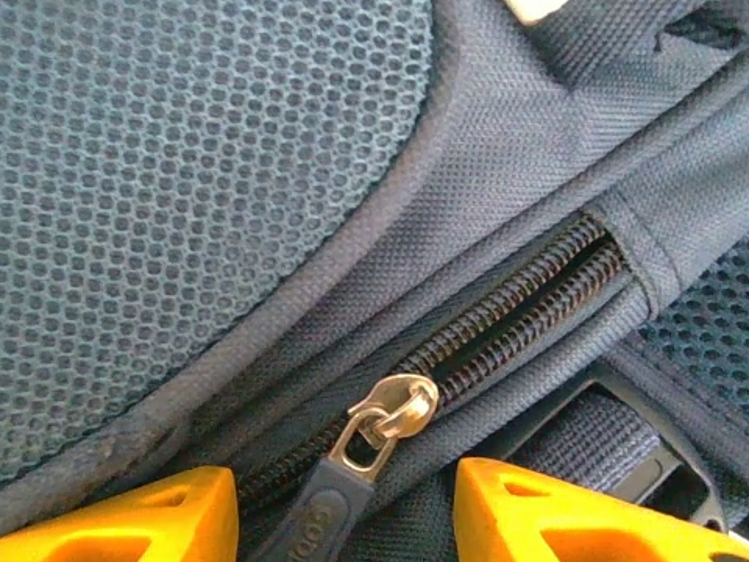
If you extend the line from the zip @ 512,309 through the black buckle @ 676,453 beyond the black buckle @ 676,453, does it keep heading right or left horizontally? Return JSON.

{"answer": "right"}

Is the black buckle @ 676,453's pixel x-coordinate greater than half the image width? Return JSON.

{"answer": "yes"}

